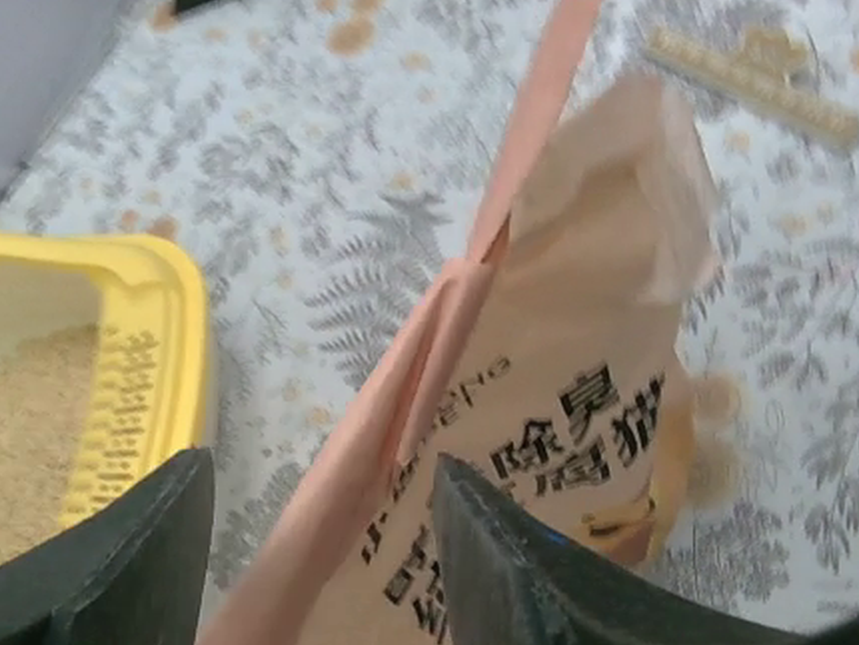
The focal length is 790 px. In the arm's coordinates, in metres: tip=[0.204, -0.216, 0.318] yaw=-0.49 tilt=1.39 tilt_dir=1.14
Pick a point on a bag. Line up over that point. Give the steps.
Bag: pixel (534, 368)
Where the gripper would land: (352, 505)
Offset right in the picture: about 0.041 m
Offset up in the picture: about 0.053 m
Picture right, in the arm's axes = (cos(yaw), sin(yaw)) = (cos(-0.49), sin(-0.49)) = (0.882, -0.471)
Picture up, in the arm's axes = (-sin(yaw), cos(yaw)) = (0.471, 0.882)
Move = offset right * picture right + offset up * picture up = 0.041 * (0.882, -0.471) + 0.053 * (0.471, 0.882) = (0.061, 0.027) m
Goal = tip + move = (0.204, -0.216) + (0.061, 0.027) = (0.265, -0.189) m
Length of the move = sqrt(0.061^2 + 0.027^2) = 0.067 m
Lined up before moving (within 0.02 m)? 0.067 >= 0.02, so no
